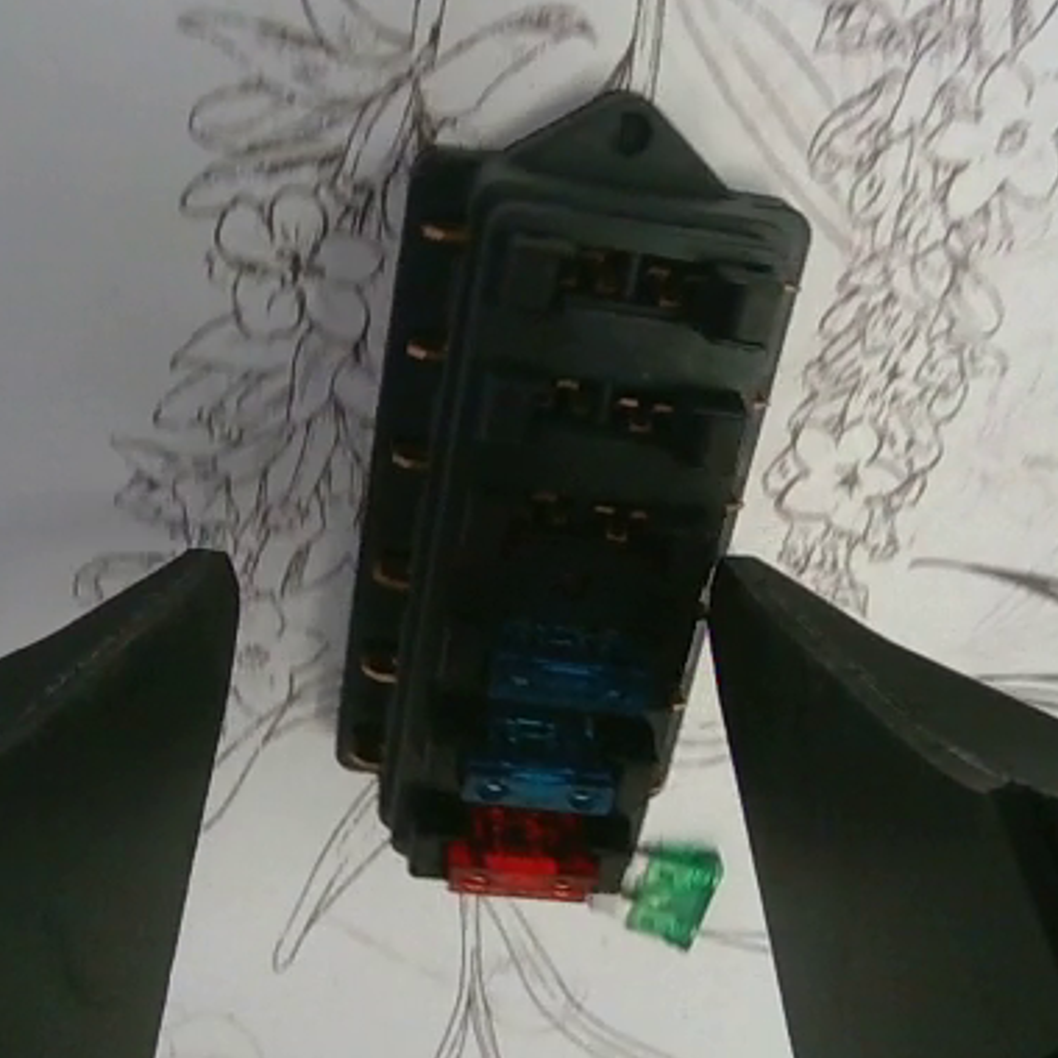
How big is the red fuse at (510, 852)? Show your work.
Physical size ≈ 2.0 cm
Edge pixels: (450, 848), (594, 859)
Size in the image = √((594 − 450)² + (859 − 848)²) = 144 px
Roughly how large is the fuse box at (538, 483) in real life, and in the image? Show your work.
Physical size ≈ 10.6 cm
Edge pixels: (437, 876), (639, 97)
Size in the image = √((639 − 437)² + (876 − 97)²) = 805 px
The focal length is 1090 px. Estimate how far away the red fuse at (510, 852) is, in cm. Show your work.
Distance from the camera = focal length × physical size / size in the image = 1090 × 2.0 / 144 = 15.1 cm
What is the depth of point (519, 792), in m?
0.145
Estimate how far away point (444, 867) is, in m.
0.150
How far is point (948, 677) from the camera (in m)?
0.097
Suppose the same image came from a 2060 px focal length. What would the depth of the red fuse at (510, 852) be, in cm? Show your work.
Distance from the camera = focal length × physical size / size in the image = 2060 × 2.0 / 144 = 28.6 cm
